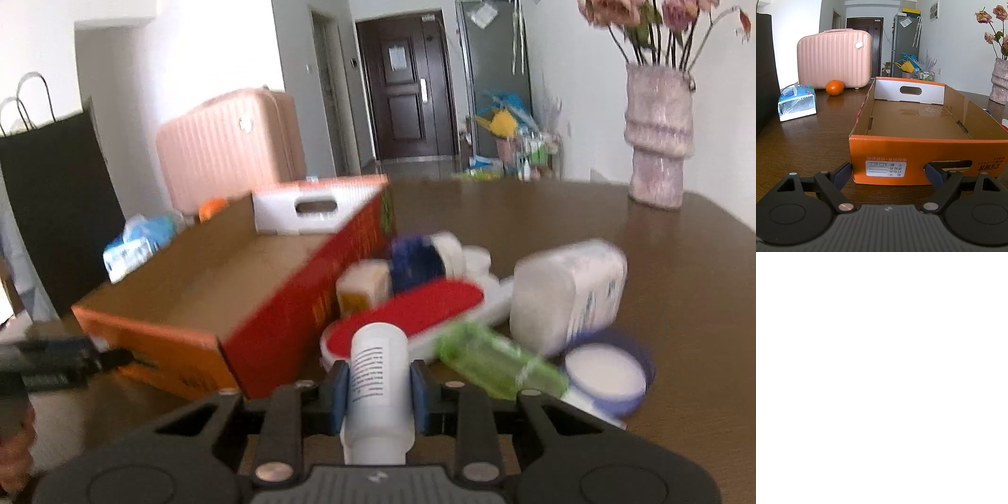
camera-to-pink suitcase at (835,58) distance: 0.476 m
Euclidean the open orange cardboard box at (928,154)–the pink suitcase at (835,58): 0.495 m
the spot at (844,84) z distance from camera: 0.530 m
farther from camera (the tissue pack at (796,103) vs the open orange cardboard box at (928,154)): the tissue pack
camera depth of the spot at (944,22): 1.490 m
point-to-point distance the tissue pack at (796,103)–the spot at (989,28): 1.420 m
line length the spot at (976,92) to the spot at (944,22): 1.211 m
